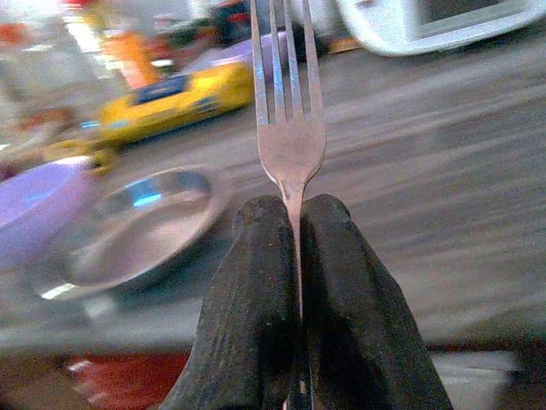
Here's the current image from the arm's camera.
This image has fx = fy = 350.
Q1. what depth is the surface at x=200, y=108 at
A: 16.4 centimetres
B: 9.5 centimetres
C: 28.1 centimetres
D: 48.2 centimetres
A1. D

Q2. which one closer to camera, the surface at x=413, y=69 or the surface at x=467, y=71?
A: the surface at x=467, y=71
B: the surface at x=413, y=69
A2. A

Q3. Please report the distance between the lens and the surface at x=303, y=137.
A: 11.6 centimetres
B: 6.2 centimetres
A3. A

